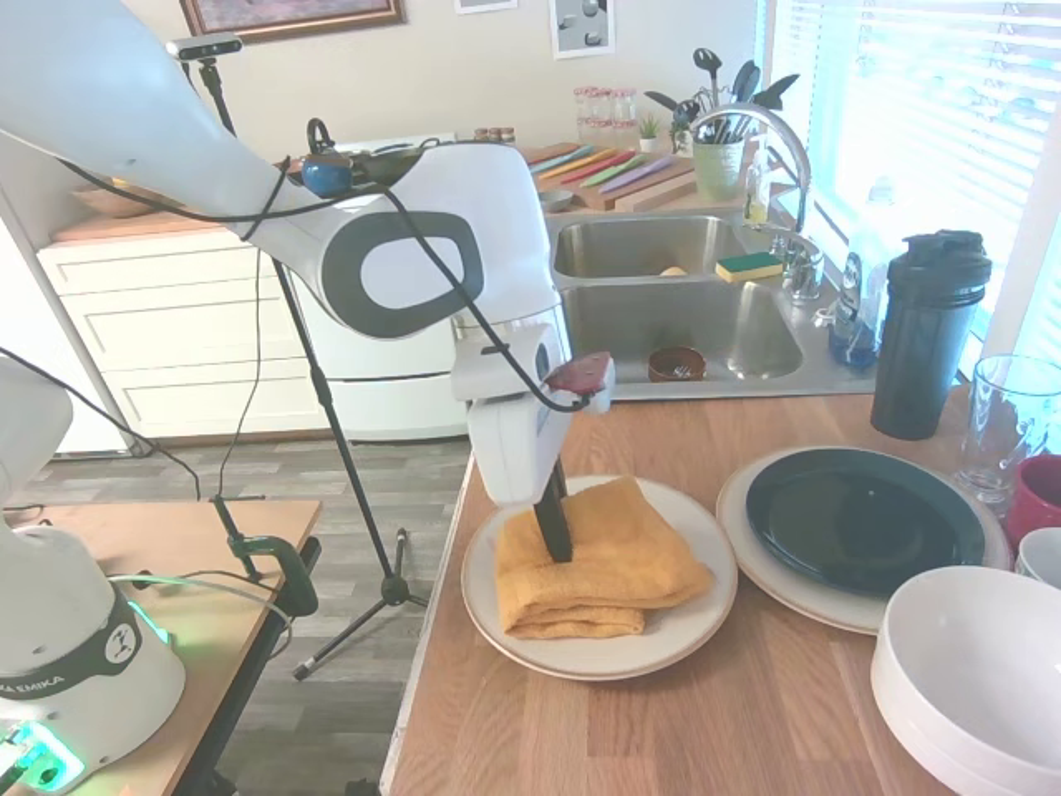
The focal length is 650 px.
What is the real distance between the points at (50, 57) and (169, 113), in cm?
7.4
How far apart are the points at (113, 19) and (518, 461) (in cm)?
35.6
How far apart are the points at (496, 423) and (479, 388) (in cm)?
2.7
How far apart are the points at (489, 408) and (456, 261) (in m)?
0.105
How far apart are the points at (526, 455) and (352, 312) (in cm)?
15.4
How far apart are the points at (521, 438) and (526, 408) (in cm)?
2.1
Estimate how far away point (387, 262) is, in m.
0.432
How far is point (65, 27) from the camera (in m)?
0.350
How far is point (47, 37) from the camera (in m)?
0.347
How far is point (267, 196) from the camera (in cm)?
50.7
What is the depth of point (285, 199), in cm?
51.5
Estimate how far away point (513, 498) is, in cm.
46.5
